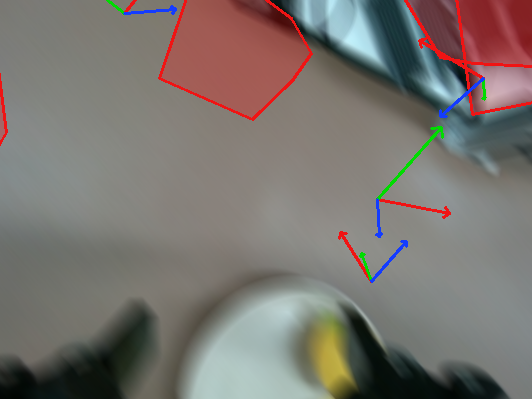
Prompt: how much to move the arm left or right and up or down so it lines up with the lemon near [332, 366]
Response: right: 6.6cm; down: 9.2cm

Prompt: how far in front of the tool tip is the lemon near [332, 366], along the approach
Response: 11.0cm

